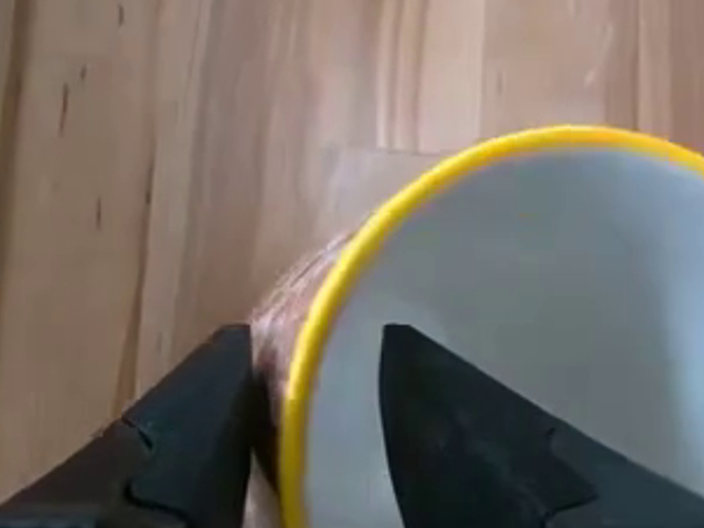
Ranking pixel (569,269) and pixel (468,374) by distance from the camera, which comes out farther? pixel (569,269)
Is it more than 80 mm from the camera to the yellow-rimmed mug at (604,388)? yes
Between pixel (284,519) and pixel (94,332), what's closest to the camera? pixel (284,519)
